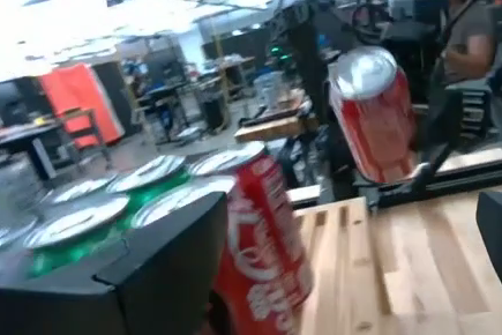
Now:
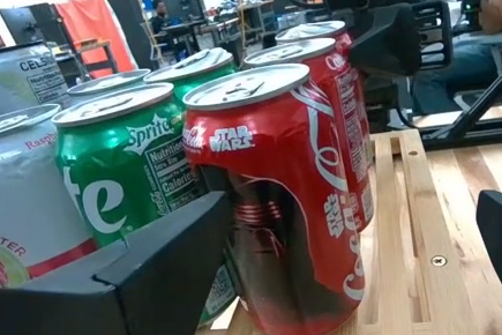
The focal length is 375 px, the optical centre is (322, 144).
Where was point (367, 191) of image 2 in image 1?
[306, 265]
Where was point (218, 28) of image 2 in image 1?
[201, 88]
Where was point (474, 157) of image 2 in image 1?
[436, 208]
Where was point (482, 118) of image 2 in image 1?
[441, 170]
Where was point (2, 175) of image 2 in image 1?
out of view
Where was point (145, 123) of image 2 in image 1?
[104, 237]
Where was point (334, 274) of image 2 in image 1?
out of view
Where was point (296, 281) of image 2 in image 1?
out of view
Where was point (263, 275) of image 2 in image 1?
out of view
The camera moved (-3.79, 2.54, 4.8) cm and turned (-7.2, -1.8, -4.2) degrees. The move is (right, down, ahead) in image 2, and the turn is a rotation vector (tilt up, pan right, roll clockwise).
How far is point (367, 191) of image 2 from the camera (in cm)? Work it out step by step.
In image 1: (306, 265)
Lens distortion: small
Without the rotation = (306, 265) rotated by (7.2, 1.8, 4.2) degrees = (311, 214)
Disparity in x = 311 − 367 = -56 px
Pixels from centre = 311 − 322 = -11 px
Depth = (focal length × move right − pixels from centre × move ahead) / disparity = (375 × (-3.79) − (-11) × 4.8) / (-56) = (-1421.25 − (-52.8)) / (-56) = -1368.45 / (-56) = 24.4 cm
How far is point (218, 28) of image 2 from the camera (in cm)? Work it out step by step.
In image 1: (201, 88)
Lens distortion: small
Without the rotation = (201, 88) rotated by (7.2, 1.8, 4.2) degrees = (217, 31)
Disparity in y = 31 − 28 = 3 px, too small to triangulate
Depth by eye ≈ 544.6 cm
